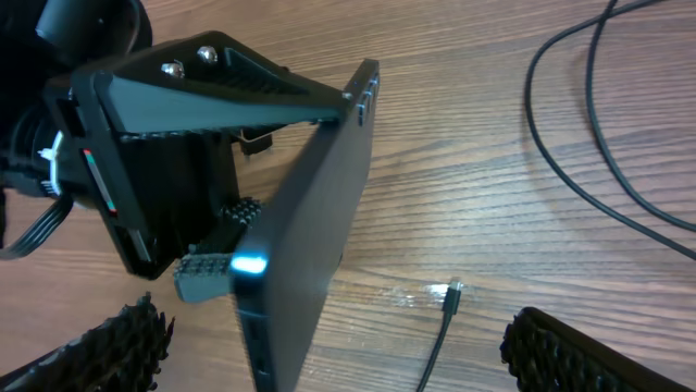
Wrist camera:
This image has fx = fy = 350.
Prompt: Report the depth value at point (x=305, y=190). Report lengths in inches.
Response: 3.7 in

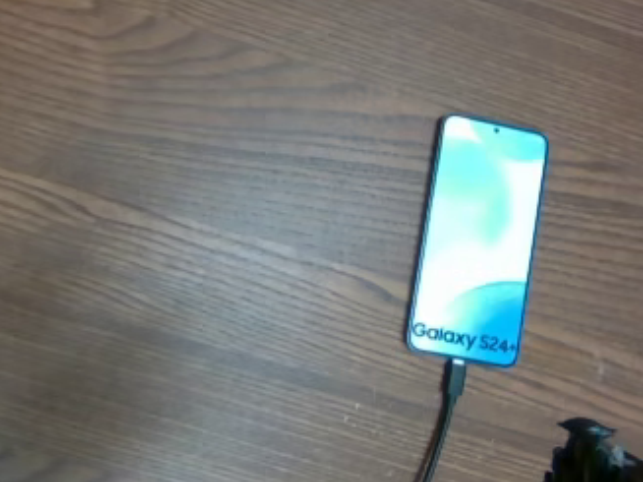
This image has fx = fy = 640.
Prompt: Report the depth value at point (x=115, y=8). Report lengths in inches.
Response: 15.4 in

